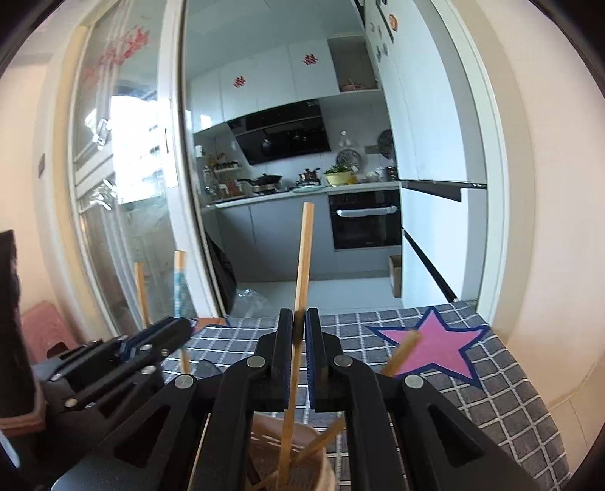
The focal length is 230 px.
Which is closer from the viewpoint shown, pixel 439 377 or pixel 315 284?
pixel 439 377

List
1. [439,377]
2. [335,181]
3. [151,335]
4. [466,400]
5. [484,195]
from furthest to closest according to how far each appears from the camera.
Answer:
[335,181] > [484,195] > [439,377] > [466,400] > [151,335]

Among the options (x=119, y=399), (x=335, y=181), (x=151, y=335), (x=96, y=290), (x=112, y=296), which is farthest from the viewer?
(x=335, y=181)

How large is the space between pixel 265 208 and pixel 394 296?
124.1 cm

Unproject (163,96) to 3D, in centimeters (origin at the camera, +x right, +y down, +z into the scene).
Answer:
(-31.4, -38.6, 38.5)

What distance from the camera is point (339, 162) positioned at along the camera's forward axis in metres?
2.110

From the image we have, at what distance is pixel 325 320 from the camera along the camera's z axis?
0.468m

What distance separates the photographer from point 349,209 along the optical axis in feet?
5.790

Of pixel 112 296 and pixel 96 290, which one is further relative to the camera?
pixel 112 296

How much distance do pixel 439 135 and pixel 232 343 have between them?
71.6 centimetres

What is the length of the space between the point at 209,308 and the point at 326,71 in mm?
2044

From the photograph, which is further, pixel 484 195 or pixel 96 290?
pixel 96 290

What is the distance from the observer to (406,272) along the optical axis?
1.200 m

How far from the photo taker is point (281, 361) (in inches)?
3.04

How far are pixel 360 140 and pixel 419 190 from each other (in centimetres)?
150.5

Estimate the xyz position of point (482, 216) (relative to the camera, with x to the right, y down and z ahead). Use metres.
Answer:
(0.408, -0.091, 0.383)

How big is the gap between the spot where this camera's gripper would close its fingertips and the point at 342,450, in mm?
203

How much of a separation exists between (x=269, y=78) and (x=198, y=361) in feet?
7.271

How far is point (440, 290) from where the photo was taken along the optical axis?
616 millimetres

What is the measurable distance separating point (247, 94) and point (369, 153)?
1.300 m

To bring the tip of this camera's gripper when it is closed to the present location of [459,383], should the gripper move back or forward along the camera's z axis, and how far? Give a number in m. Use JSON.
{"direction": "forward", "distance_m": 0.104}

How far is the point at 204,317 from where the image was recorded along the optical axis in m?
0.543

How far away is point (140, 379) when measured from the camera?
8.2 centimetres

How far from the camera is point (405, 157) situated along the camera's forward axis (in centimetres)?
94.1

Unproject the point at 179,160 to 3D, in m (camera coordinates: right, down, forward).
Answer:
(-0.254, -0.214, 0.433)

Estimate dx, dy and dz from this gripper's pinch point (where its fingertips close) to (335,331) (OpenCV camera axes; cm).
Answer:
(7.5, 10.5, 30.1)

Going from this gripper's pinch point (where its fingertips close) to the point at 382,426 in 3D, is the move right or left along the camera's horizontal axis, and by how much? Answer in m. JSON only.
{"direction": "right", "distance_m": 0.022}
